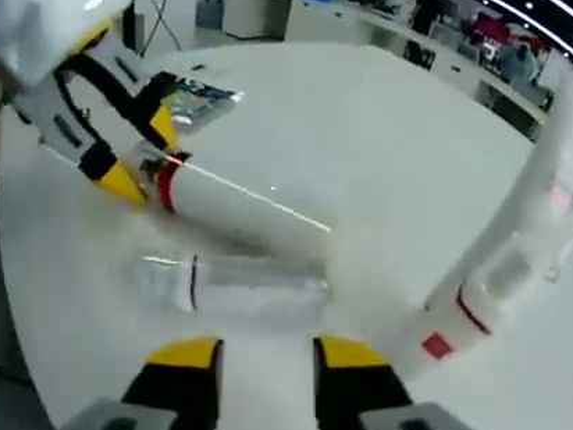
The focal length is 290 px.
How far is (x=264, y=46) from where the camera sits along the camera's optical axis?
1.993 feet

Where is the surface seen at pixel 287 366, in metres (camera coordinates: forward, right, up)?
(0.156, 0.002, -0.090)

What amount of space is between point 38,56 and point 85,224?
0.142 m

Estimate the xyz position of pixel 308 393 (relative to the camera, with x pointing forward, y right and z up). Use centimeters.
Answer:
(14.7, 1.4, -10.3)

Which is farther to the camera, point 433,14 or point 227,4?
point 433,14

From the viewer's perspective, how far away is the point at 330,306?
0.624 ft

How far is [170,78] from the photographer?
37.9 cm

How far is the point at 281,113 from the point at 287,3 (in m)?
3.826

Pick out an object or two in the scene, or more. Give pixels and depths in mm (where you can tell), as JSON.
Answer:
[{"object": "clear bottle", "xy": [235, 280]}, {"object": "shiny foil packet", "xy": [194, 99], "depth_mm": 345}, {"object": "white tube", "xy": [242, 206], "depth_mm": 190}]

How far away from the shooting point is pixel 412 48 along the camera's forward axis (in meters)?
3.048

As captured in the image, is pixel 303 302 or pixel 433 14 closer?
pixel 303 302

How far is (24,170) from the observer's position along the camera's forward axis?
0.207m

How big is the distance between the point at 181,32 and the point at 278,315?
2129 millimetres

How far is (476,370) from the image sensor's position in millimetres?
169

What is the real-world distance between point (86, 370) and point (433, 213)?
1.088ft

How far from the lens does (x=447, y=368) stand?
0.170m

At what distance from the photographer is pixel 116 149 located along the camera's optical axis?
0.255 meters
